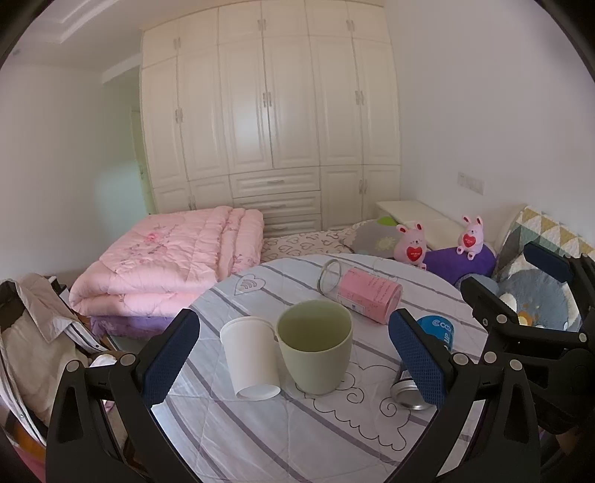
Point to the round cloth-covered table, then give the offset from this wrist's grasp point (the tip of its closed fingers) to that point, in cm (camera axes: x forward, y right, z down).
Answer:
(268,431), offset (5.7, -2.6, 17.0)

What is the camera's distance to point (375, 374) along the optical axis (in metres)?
0.25

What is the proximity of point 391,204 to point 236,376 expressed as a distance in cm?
171.8

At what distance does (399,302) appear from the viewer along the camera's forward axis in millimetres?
340

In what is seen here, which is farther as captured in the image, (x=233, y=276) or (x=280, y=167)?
(x=280, y=167)

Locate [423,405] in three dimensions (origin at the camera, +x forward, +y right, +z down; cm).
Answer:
(17.4, 14.4, 17.6)

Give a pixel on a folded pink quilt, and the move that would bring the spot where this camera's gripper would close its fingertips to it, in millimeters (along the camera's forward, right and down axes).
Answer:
[167,268], offset (701, -506, 61)

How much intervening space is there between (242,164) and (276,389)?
1884 mm

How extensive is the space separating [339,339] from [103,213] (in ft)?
9.69

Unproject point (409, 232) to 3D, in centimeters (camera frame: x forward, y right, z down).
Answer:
(67.0, 37.7, -3.9)

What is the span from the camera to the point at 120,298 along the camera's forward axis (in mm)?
783

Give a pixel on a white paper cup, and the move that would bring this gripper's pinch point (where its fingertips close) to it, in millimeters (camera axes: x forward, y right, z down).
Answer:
(250, 357), offset (103, -47, 93)

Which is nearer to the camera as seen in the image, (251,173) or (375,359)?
(375,359)

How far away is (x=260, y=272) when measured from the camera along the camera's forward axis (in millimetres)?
482

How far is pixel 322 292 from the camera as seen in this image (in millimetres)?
406

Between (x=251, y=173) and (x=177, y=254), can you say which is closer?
(x=177, y=254)

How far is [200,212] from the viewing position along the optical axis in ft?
4.83

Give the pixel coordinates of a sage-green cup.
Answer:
(315,349)

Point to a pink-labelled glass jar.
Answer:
(359, 294)

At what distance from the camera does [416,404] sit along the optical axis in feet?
0.58

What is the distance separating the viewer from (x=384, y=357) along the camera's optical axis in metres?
0.27

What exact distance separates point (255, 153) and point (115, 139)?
2175 mm
